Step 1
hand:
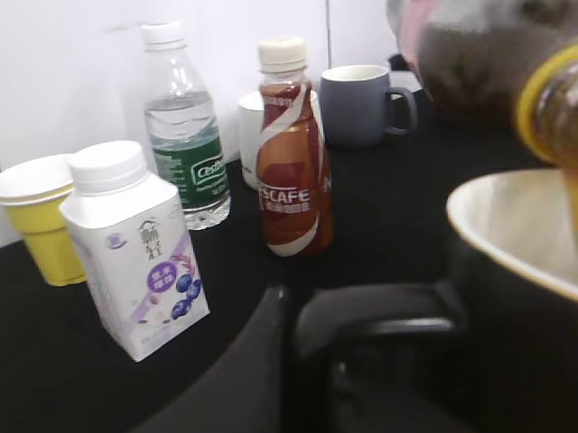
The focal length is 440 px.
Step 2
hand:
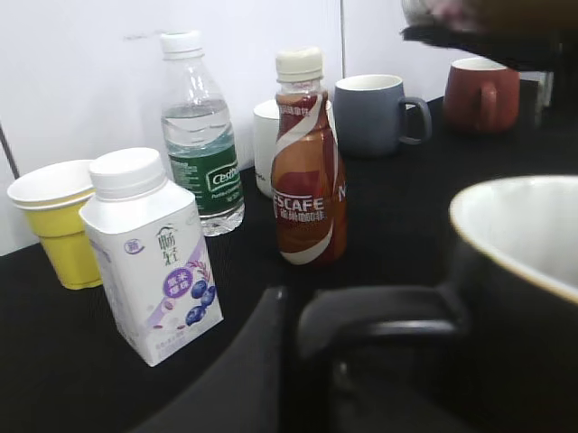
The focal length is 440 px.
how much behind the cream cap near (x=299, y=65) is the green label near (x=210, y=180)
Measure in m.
roughly 0.086 m
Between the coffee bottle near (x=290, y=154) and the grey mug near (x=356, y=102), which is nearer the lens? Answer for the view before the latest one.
the coffee bottle
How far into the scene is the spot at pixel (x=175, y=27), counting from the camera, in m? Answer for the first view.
roughly 0.342 m
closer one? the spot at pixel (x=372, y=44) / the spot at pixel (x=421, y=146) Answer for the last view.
the spot at pixel (x=421, y=146)
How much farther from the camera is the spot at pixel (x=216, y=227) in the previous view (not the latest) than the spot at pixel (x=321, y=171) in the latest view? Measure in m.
0.084 m
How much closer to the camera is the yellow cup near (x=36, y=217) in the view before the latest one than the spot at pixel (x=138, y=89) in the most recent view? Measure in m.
0.126 m
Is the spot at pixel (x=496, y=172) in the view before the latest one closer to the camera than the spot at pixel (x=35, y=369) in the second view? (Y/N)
N
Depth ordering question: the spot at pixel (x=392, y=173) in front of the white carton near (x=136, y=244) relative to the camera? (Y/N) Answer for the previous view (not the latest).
N
